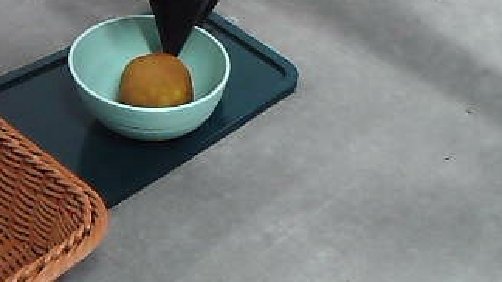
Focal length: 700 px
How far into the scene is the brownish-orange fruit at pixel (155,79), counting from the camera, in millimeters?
About 539 mm from the camera.
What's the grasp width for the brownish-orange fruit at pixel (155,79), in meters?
Maybe 0.053 m.
